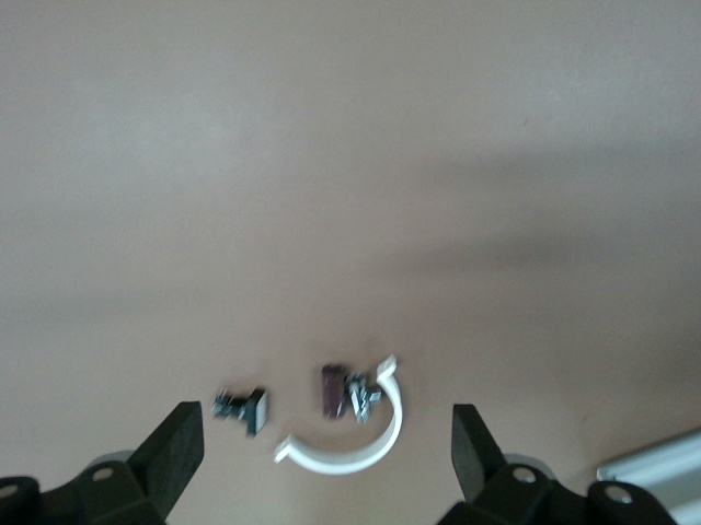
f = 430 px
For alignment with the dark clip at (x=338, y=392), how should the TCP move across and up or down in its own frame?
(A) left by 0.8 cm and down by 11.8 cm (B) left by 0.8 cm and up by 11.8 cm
A
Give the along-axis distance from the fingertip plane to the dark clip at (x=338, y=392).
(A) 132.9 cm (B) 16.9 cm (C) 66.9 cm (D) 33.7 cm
D
